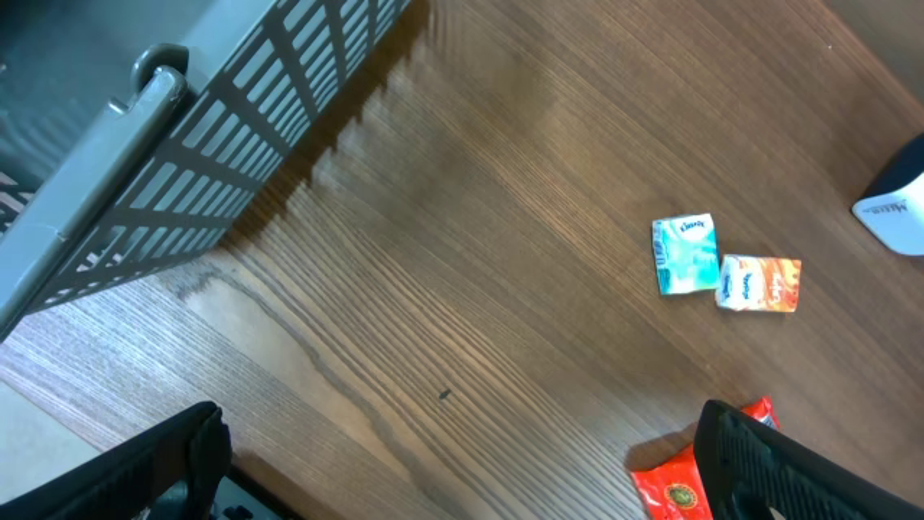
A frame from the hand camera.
What width must the gripper clear to close on the teal pack at (682, 233)?

Close to 6 cm.

For this image, determine the depth of the teal pack at (682, 233).

Close to 44 cm.

What is the distance between the camera and the red bag at (669, 484)?

It's about 46 cm away.

